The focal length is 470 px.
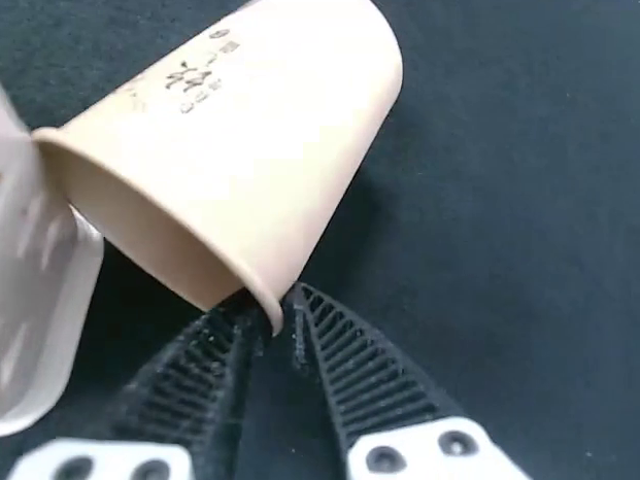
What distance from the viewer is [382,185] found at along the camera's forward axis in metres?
0.208

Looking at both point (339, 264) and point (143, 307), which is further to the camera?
point (339, 264)

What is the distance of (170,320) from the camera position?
0.526 feet

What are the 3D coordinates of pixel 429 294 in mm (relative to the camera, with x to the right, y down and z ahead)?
(46, 23, 198)

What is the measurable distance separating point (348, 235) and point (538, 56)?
148 mm

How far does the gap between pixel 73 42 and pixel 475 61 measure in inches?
7.16

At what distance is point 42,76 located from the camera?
0.558 feet

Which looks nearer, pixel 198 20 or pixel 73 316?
pixel 73 316

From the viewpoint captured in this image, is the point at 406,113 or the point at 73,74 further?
the point at 406,113

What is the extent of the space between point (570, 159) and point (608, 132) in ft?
0.106

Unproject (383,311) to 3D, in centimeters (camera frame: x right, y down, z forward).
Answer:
(2.6, 2.9, 19.0)

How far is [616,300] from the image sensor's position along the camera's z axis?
0.729 ft

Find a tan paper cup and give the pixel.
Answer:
(232, 148)

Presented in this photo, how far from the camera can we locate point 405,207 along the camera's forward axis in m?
0.208

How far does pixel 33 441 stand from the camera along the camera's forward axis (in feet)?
0.464

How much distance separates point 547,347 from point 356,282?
0.090 meters

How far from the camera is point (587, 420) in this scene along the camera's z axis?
20.0 cm

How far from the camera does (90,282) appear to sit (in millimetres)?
155
